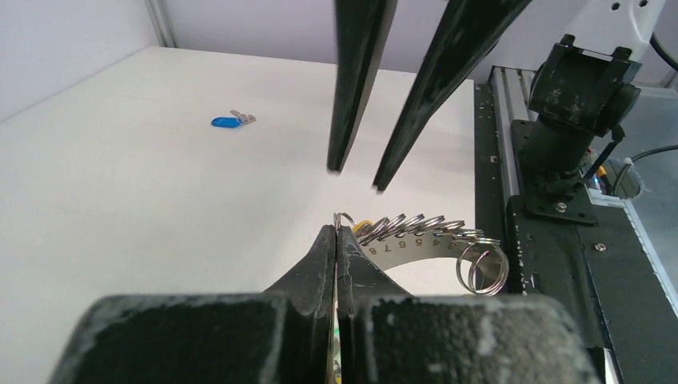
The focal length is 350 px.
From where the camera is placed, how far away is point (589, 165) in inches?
17.01

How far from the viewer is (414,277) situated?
32.1cm

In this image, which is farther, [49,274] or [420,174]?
[420,174]

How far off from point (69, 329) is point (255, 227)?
174mm

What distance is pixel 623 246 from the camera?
1.108 feet

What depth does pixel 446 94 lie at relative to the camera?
3.87 inches

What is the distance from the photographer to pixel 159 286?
0.311 metres

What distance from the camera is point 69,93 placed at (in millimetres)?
591

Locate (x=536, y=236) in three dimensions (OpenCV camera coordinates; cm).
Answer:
(19.9, 4.2, 35.1)

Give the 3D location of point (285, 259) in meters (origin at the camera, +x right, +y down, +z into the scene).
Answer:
(-0.054, 0.063, 0.334)

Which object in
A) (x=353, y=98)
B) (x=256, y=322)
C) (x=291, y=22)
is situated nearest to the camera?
(x=256, y=322)

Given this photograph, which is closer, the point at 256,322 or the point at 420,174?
the point at 256,322

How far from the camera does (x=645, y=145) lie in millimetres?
467

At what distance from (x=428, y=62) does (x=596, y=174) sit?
17.87 inches

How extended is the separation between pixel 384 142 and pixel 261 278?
0.854 ft

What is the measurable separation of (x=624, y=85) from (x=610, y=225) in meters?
0.141

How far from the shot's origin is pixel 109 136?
493mm
